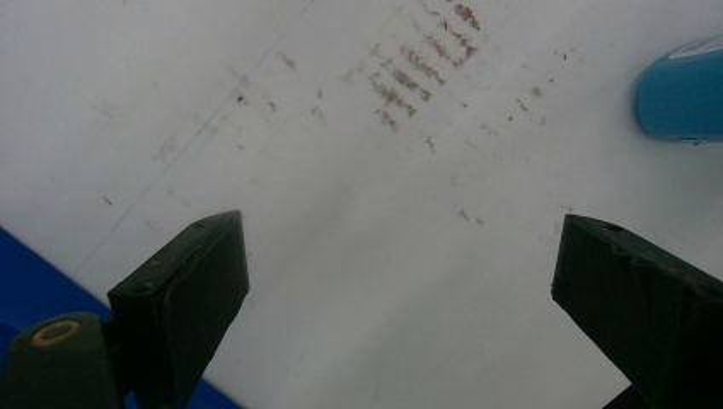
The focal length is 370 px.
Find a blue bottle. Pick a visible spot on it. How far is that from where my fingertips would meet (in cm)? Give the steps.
Where the fingertips would meet: pixel (393, 229), depth ≈ 11.4 cm
Blue bottle: pixel (679, 97), depth ≈ 17.0 cm
Forward = object depth - fingertip depth = 17.0 - 11.4 = 5.6 cm
Right of the fingertips ≈ 13.8 cm
Down from the fingertips ≈ -5.7 cm
Total distance = sqrt(forward^2 + right^2 + down^2) = sqrt(5.6^2 + 13.8^2 + (-5.7)^2) = 15.9 cm
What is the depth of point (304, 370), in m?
0.227
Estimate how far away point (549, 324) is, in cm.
22.5
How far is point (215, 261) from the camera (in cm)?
7.9
